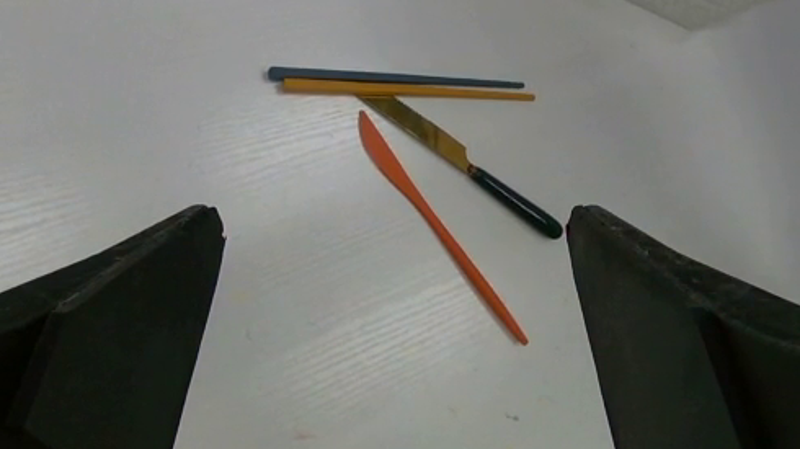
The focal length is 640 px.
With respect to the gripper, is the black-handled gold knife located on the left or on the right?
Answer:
Left.
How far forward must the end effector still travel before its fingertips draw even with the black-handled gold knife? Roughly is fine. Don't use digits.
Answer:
Eight inches.
